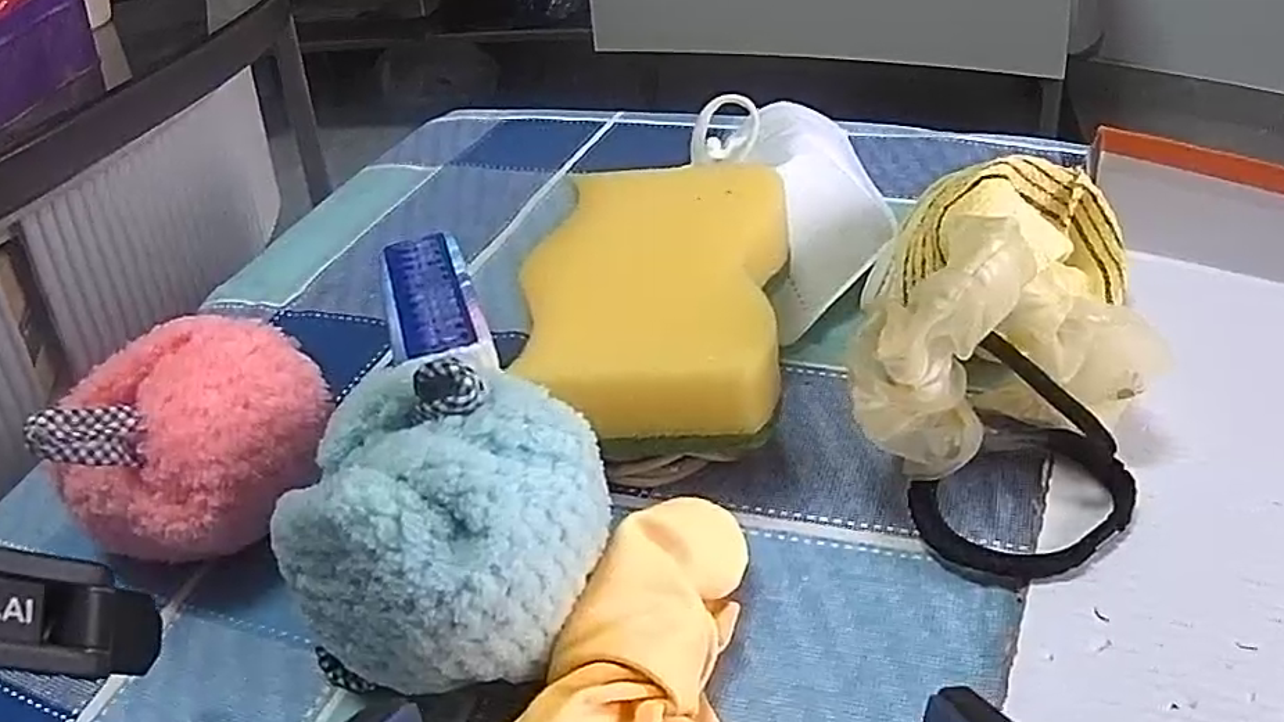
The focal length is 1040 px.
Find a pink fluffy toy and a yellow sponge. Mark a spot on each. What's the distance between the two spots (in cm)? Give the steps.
Pink fluffy toy: at (176, 445), depth: about 23.9 cm
Yellow sponge: at (646, 295), depth: about 27.4 cm
Gap in the image plane: about 12.4 cm
Depth gap = 27.4 - 23.9 = 3.5 cm
Distance = sqrt(gap in the image plane^2 + depth gap^2) = sqrt(12.4^2 + 3.5^2) = 12.9 cm
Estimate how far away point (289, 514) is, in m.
0.207
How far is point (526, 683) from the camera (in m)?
0.235
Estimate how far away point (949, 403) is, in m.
0.254
